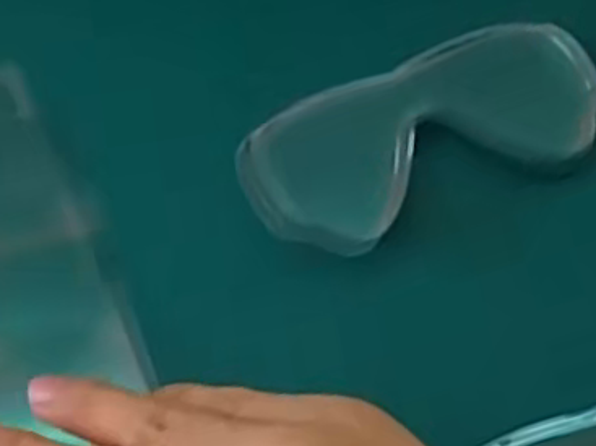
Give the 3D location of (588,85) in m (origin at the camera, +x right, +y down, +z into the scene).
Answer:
(0.114, -0.054, 0.372)

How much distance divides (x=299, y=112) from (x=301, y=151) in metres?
0.02

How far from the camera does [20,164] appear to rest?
1.286ft

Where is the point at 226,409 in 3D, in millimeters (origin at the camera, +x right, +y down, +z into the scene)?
(-18, 47, 247)

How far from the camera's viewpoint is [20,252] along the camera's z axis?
1.226 feet

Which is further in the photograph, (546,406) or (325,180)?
(546,406)

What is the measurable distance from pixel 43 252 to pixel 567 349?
213 mm

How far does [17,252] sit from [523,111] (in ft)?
0.65

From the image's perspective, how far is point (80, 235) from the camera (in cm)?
37.2

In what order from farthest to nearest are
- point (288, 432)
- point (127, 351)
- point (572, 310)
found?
point (572, 310) → point (127, 351) → point (288, 432)

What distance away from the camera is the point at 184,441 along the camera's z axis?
0.783 feet

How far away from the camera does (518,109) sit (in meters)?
0.37

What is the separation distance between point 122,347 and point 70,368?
2.0 cm

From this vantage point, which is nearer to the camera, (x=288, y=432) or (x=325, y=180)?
(x=288, y=432)

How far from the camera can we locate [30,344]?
0.36 metres

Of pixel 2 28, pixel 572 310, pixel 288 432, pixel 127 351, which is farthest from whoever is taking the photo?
pixel 2 28

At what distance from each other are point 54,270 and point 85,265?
1.1 cm

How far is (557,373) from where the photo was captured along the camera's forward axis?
1.320ft

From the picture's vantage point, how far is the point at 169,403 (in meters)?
0.25

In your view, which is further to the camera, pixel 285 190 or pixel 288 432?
pixel 285 190

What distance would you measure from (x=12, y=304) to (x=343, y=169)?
13.1 cm

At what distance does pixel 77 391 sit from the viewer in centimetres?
26.4

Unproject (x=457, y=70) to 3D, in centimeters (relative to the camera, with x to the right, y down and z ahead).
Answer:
(6.3, -6.0, 37.5)
